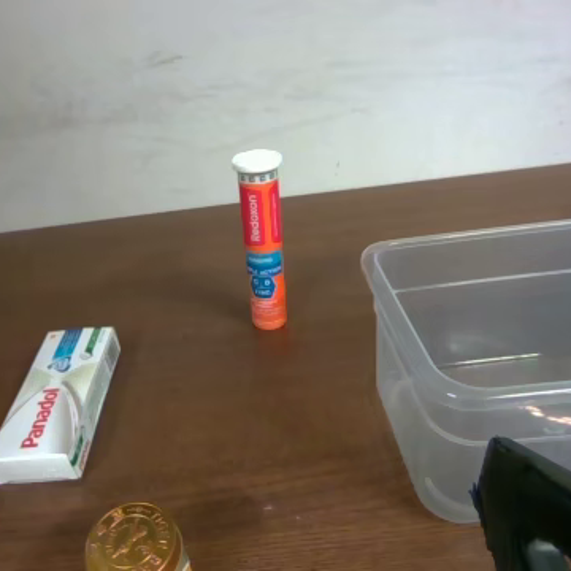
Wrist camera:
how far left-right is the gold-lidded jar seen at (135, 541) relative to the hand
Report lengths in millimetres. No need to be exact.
Left 40 millimeters

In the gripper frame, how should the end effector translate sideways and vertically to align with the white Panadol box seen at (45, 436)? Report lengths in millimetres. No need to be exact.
Left 111 millimeters, down 139 millimeters

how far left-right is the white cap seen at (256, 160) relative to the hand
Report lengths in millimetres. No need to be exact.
Right 14 millimeters

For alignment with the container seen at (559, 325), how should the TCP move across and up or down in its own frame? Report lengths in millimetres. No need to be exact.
Right 217 millimeters, down 102 millimeters

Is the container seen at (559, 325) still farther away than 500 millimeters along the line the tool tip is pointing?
No

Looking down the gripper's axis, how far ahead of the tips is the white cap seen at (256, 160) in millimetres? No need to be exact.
272 millimeters

